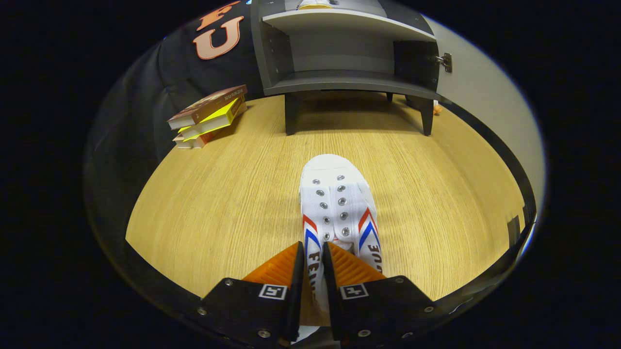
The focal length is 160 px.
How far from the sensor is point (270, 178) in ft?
0.816

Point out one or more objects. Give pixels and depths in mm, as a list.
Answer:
- shoe cabinet (349,80): 227 mm
- white shoe (337,203): 157 mm
- wooden table (218,194): 234 mm

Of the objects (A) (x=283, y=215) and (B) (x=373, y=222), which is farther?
(A) (x=283, y=215)

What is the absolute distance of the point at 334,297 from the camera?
6.5 centimetres

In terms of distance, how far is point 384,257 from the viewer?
151 mm

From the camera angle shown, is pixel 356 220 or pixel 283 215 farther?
pixel 283 215

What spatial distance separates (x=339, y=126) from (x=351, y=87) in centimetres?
12.4

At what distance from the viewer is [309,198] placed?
0.162 meters

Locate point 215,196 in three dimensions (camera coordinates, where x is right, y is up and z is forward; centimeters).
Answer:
(-16.9, -3.0, 23.1)

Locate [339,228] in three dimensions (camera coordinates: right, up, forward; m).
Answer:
(0.024, -0.053, 0.145)

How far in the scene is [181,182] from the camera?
0.863 feet

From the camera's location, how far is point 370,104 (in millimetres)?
420

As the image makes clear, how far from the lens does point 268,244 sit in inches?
6.93

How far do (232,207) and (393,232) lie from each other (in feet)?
0.748

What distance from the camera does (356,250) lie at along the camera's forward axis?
12.9cm

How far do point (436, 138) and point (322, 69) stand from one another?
0.405 m

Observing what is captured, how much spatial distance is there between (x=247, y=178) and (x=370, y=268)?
23.5cm

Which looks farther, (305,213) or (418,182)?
(418,182)
